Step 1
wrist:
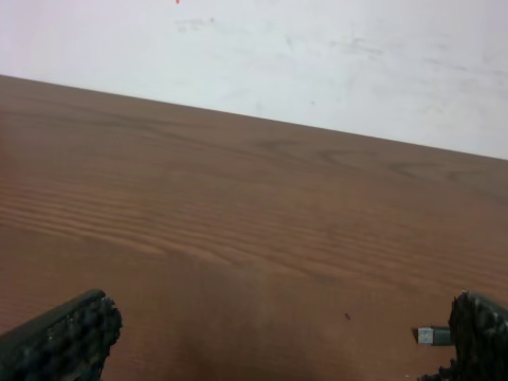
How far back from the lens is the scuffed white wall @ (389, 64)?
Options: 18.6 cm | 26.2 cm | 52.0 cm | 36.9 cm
52.0 cm
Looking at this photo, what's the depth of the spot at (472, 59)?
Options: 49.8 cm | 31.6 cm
49.8 cm
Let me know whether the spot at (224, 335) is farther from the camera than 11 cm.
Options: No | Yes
Yes
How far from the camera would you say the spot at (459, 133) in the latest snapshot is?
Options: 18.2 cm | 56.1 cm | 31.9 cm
56.1 cm
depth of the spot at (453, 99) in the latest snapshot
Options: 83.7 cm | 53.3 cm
53.3 cm
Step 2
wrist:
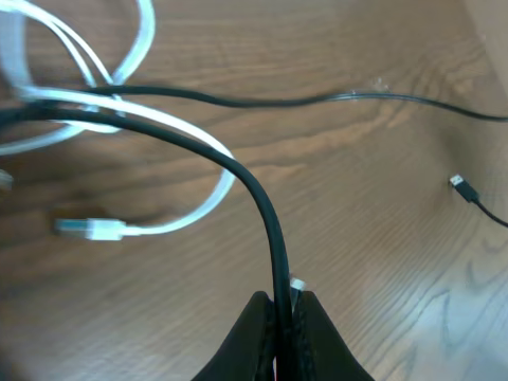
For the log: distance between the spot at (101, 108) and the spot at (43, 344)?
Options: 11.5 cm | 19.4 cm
11.5 cm
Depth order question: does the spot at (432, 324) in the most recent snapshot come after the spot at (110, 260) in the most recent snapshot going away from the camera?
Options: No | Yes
Yes
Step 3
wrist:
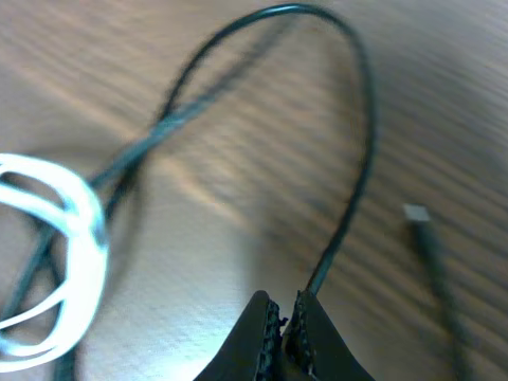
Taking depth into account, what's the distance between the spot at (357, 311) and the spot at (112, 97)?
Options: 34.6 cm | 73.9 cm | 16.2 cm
16.2 cm
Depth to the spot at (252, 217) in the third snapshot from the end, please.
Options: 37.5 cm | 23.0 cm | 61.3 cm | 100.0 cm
37.5 cm
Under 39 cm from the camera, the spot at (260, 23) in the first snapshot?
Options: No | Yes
No
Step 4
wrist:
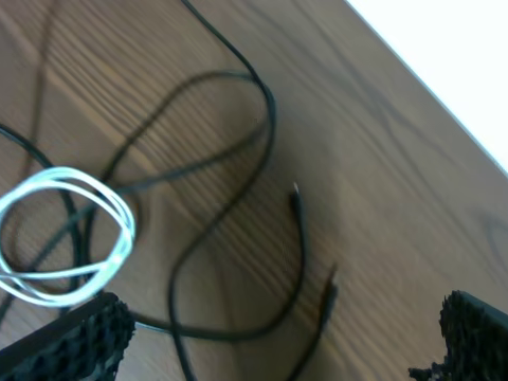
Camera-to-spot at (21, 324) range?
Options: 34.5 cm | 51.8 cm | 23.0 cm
23.0 cm
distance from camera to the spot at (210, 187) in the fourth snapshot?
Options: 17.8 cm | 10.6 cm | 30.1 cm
30.1 cm
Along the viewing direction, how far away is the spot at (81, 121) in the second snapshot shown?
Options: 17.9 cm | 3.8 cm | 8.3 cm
17.9 cm
